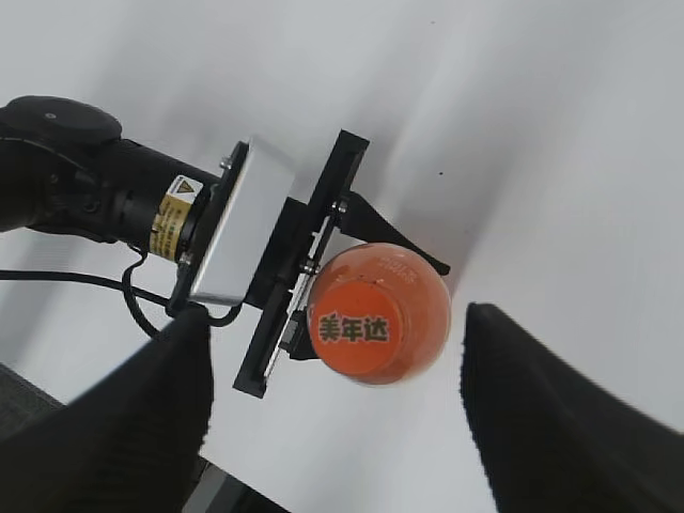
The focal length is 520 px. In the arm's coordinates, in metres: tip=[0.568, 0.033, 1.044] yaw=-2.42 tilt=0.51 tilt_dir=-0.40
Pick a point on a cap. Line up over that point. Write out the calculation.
Cap: at (360, 326)
Where the gripper would land: (368, 322)
Gap right in the picture ≈ -0.002 m
Gap up in the picture ≈ -0.001 m
Picture right, in the arm's axes = (cos(yaw), sin(yaw)) = (cos(-2.42), sin(-2.42)) = (-0.751, -0.661)
Picture up, in the arm's axes = (-sin(yaw), cos(yaw)) = (0.661, -0.751)
Move = gap right × picture right + gap up × picture up = -0.002 × (-0.751, -0.661) + (-0.001) × (0.661, -0.751) = (0.001, 0.002) m
Target = tip + move = (0.568, 0.033) + (0.001, 0.002) = (0.569, 0.035) m
Distance to move = √(0.001² + 0.002²) = 0.002 m
Lined up before the move (within 0.02 m)? 0.002 < 0.02, so yes
